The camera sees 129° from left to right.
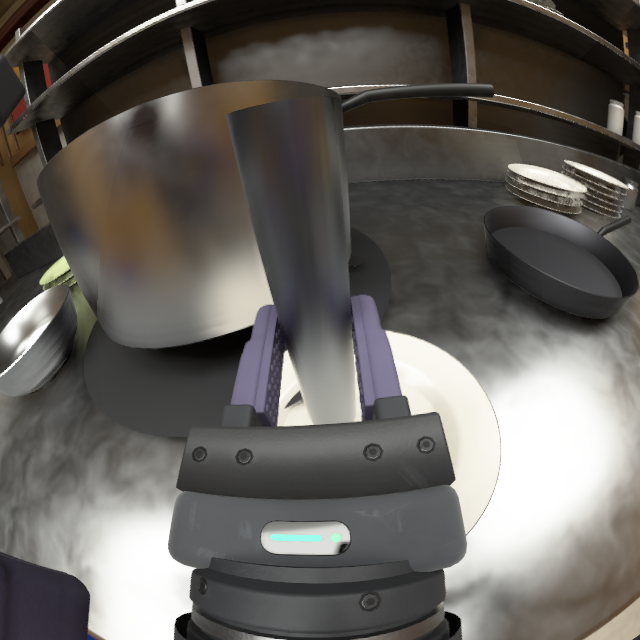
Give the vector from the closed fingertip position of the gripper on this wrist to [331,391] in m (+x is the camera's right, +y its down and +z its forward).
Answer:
(0.007, 0.038, 0.006)

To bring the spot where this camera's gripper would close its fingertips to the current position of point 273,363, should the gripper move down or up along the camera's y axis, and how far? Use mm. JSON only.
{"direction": "down", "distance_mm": 19}

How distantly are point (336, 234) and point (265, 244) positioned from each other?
2.3cm

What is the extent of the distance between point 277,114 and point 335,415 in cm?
14.3

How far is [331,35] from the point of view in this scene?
2.287 ft

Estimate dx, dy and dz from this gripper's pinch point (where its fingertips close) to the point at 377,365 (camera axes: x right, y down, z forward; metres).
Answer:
(0.021, 0.018, -0.038)

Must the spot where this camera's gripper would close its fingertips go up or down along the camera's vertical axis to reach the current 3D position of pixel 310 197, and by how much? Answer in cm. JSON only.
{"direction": "up", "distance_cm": 3.1}

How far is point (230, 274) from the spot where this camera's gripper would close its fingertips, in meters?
0.14

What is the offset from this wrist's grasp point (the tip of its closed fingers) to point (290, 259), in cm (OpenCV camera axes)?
(-0.8, -1.6, -4.3)

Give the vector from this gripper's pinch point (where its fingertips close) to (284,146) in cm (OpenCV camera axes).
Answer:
(-0.8, -4.2, -6.7)

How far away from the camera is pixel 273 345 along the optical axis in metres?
0.11

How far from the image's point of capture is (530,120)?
0.84 meters

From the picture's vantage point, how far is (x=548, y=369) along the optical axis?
24.4 cm

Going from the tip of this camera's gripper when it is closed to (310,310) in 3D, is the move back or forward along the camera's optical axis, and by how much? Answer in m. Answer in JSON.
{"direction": "back", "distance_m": 0.029}

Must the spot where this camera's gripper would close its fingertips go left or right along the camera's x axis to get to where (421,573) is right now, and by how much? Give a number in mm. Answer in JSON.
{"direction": "right", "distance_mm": 22}

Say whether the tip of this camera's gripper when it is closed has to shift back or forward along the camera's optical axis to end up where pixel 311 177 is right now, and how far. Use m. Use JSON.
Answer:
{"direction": "back", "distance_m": 0.059}

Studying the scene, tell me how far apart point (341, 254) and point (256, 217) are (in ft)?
0.10

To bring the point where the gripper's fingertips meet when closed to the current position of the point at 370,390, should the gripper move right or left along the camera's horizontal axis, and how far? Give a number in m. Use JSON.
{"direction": "right", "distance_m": 0.017}

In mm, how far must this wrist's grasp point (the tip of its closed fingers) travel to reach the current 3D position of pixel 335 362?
24

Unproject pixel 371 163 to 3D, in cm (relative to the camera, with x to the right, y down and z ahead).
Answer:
(15.4, -46.8, 75.1)
